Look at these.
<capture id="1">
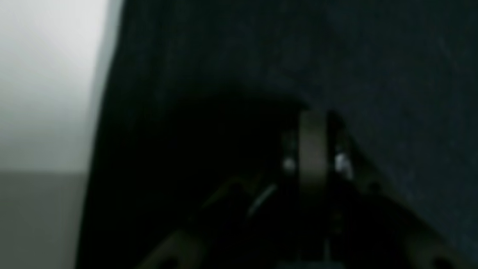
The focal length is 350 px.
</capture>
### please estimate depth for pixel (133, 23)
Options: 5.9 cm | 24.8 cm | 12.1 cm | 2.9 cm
12.1 cm

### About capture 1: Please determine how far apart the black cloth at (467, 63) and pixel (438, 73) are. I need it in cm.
1.6 cm

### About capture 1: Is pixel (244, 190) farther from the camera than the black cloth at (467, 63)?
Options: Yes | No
No

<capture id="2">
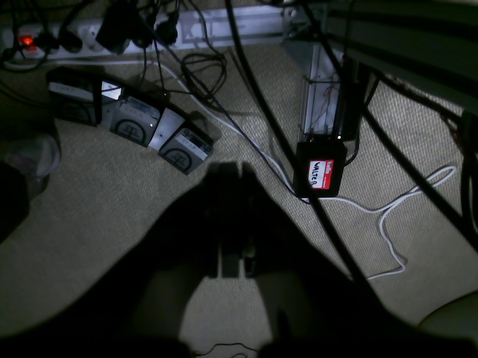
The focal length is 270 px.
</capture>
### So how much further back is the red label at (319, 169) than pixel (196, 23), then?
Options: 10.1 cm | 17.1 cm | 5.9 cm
17.1 cm

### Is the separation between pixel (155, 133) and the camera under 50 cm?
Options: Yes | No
No

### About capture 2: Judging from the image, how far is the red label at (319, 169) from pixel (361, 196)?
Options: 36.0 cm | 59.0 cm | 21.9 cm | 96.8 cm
21.9 cm

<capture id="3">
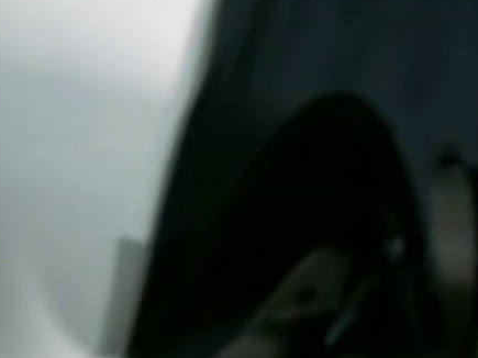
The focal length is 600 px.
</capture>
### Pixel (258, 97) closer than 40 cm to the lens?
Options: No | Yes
Yes

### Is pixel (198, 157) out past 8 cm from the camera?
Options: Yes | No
Yes

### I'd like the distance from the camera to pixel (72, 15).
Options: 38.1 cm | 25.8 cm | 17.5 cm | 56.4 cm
17.5 cm

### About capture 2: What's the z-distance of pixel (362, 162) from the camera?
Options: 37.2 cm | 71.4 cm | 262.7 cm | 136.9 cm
71.4 cm

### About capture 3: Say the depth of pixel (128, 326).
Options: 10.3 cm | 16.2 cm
16.2 cm

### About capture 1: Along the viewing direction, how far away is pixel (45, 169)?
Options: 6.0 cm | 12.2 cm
12.2 cm

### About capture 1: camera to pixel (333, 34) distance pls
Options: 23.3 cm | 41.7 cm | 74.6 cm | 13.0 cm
13.0 cm

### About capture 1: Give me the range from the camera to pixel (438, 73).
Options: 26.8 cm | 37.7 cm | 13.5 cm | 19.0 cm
13.5 cm

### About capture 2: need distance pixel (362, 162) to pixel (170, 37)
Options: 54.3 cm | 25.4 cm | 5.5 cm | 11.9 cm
54.3 cm

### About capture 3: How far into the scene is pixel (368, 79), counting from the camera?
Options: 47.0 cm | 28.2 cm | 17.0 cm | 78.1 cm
17.0 cm

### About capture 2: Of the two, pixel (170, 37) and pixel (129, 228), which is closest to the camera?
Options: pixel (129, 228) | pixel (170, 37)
pixel (170, 37)

